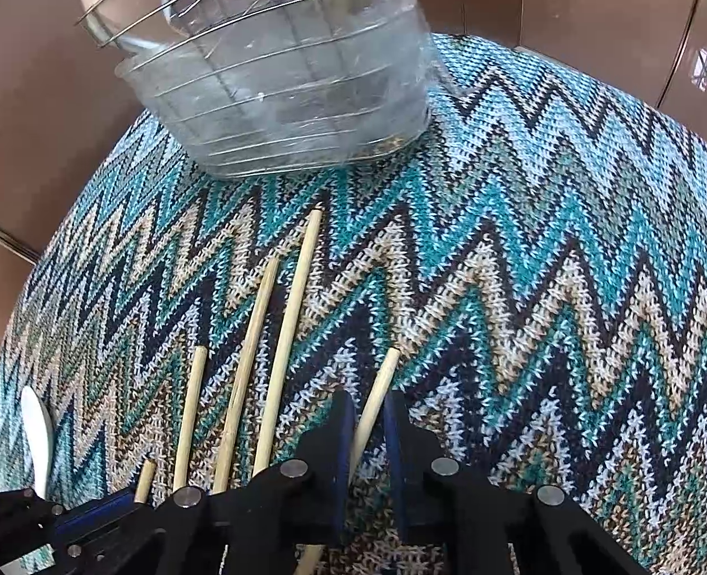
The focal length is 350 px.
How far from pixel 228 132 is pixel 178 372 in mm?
117

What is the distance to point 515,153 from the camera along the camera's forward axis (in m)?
0.15

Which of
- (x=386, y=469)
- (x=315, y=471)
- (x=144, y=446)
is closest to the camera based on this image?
(x=315, y=471)

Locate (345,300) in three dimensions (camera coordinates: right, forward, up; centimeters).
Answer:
(-0.3, 14.0, -0.5)

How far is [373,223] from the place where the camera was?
15.2 cm

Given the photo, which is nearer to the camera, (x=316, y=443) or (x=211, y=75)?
(x=316, y=443)

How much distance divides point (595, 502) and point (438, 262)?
0.382ft

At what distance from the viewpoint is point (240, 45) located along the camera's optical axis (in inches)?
4.12

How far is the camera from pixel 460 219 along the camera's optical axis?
0.14m

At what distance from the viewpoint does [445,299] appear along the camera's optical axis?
0.13m

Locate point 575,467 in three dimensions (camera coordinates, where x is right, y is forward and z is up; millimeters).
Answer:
(81, 93, -64)

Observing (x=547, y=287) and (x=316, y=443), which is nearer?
(x=316, y=443)

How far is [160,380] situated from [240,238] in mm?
81

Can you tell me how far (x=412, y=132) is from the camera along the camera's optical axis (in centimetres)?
15.7

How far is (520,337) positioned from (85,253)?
0.928 feet

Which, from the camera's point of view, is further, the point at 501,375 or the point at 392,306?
the point at 392,306

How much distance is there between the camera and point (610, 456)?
0.297 feet

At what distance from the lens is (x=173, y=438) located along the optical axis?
0.13 metres

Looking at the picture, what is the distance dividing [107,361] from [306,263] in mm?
130

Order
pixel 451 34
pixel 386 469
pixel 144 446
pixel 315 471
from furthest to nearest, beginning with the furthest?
pixel 451 34, pixel 144 446, pixel 386 469, pixel 315 471

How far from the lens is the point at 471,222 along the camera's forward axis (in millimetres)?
143

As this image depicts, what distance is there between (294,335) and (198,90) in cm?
11.9

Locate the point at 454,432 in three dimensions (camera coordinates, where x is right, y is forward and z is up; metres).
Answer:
(0.035, 0.110, -0.051)
